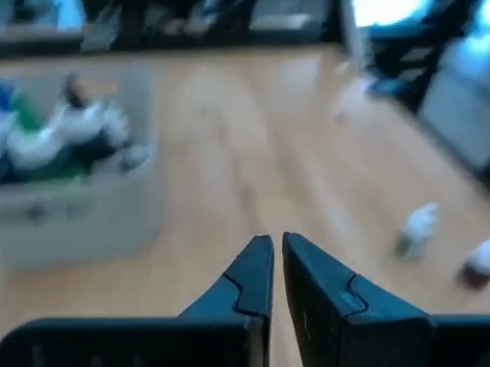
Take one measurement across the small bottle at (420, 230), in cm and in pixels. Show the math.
Actual size ≈ 2.0 cm
Edge pixels: (407, 224), (431, 236)
Size in the image = √((431 - 407)² + (236 - 224)²) = 27 px
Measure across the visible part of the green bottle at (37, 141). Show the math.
Actual size ≈ 3.3 cm
Edge pixels: (12, 159), (54, 129)
Size in the image = √((54 - 12)² + (159 - 129)²) = 52 px
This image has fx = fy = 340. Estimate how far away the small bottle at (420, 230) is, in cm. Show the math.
Distance from the camera = focal length · actual size / size in the image = 340 · 2.0 / 27 = 25.2 cm
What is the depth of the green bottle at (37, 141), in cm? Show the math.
Distance from the camera = focal length · actual size / size in the image = 340 · 3.3 / 52 = 21.6 cm
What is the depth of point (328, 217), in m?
0.302
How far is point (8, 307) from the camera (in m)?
0.233
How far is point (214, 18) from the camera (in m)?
0.612
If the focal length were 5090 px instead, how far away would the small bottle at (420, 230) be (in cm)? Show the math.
Distance from the camera = focal length · actual size / size in the image = 5090 · 2.0 / 27 = 377.0 cm
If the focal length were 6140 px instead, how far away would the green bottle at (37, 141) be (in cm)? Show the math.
Distance from the camera = focal length · actual size / size in the image = 6140 · 3.3 / 52 = 389.7 cm
